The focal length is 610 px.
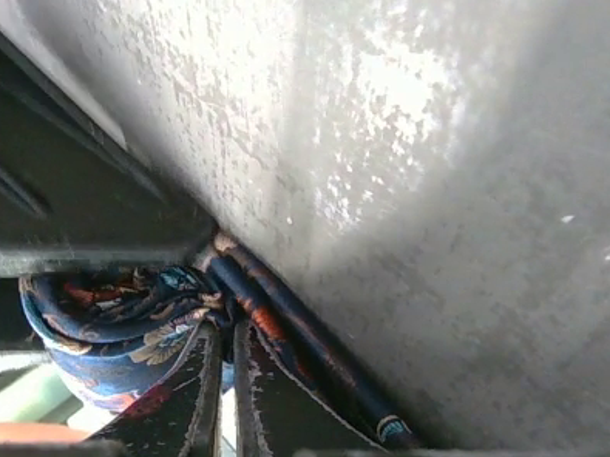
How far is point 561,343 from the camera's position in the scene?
0.230 ft

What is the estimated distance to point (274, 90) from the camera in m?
0.09

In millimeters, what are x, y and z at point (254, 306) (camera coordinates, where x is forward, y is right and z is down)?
(124, -11, 16)

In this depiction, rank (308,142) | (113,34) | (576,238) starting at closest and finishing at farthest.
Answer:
(576,238) < (308,142) < (113,34)

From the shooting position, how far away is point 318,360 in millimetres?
119

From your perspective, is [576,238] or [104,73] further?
[104,73]

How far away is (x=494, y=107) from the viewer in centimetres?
5.8

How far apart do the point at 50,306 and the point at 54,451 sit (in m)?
0.10

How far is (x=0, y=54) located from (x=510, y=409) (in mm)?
132

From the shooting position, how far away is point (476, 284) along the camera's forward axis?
7.6cm

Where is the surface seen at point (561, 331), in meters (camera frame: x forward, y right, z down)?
(0.069, 0.028, 0.011)

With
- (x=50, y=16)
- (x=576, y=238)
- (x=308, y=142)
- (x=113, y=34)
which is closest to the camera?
(x=576, y=238)

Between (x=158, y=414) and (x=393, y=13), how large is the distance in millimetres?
61

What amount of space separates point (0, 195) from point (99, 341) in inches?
1.47

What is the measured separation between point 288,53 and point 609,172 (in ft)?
0.13

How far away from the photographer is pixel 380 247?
3.45 inches

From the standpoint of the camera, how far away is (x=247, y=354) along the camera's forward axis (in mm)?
114

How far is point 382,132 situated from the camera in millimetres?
73

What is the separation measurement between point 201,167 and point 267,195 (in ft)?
0.07

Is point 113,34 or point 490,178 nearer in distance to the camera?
point 490,178

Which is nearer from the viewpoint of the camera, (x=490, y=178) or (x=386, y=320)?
(x=490, y=178)

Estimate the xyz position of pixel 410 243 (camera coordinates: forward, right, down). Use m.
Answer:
(0.081, 0.014, 0.002)

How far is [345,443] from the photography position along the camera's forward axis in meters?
0.08
